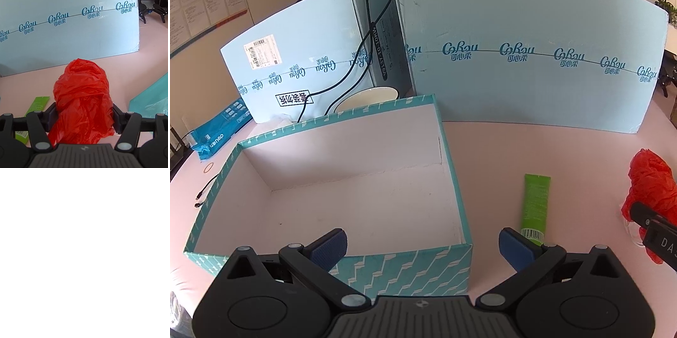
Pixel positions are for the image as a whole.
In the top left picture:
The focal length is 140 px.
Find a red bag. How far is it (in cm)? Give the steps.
Location: (82, 97)
Endpoints: (55, 102), (111, 100)
Size in the image = √((111 − 55)² + (102 − 100)²) = 56 px
Actual size ≈ 4.8 cm
Distance from the camera = focal length × actual size ÷ size in the image = 140 × 4.8 ÷ 56 = 12.0 cm
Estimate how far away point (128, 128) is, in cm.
7.3
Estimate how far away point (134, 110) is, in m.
0.20
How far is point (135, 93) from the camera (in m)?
0.26
